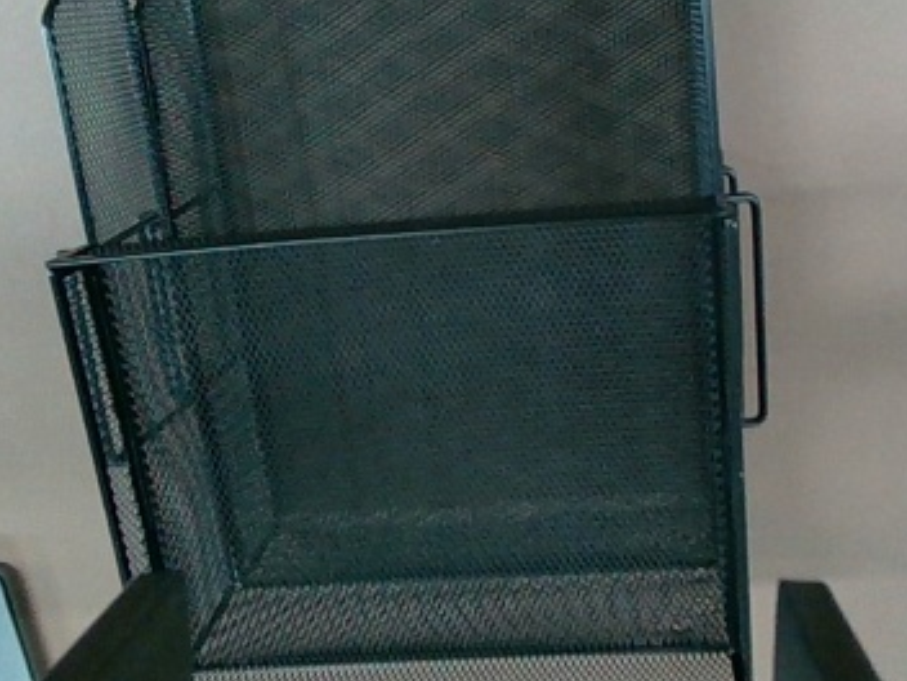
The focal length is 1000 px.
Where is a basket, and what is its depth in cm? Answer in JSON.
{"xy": [400, 295], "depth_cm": 51.2}
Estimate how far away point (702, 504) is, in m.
0.52
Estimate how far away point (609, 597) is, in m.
0.45
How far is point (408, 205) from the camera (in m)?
0.51
